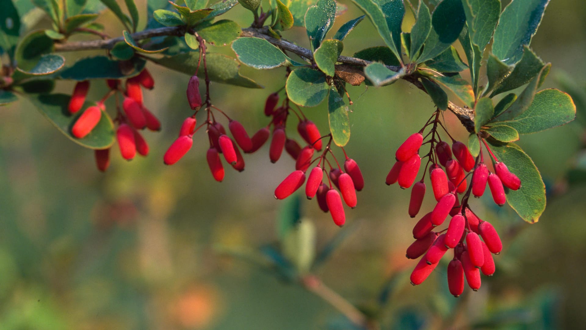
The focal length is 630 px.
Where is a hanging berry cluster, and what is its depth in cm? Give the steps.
Pixel: (451, 206)
Edge pixels: (435, 112), (460, 294)
Span in the image = √((460 - 435)² + (294 - 112)²) = 184 px
Physical span ≈ 4.5 cm
Depth = focal length · physical span / span in the image = 630 · 4.5 / 184 = 15.4 cm
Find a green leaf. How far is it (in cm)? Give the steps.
Pixel: (214, 68)
Edge pixels: (150, 58), (261, 86)
Span in the image = √((261 - 150)² + (86 - 58)²) = 114 px
Physical span ≈ 3.1 cm
Depth = focal length · physical span / span in the image = 630 · 3.1 / 114 = 17.1 cm
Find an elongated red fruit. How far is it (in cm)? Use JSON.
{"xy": [336, 207], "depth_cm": 16.2}
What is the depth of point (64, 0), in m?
0.187
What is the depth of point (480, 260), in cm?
14.7
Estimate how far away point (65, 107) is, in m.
0.191
